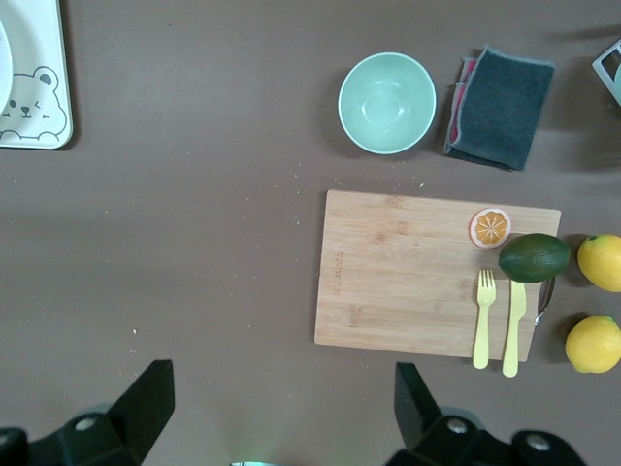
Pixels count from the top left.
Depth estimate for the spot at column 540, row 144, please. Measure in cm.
50.9 cm
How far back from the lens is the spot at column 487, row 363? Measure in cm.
58.4 cm
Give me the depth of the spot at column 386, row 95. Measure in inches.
19.3 in
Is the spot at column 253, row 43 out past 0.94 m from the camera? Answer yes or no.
No
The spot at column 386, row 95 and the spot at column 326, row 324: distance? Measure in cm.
33.7 cm
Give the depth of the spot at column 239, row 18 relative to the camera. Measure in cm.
49.3 cm
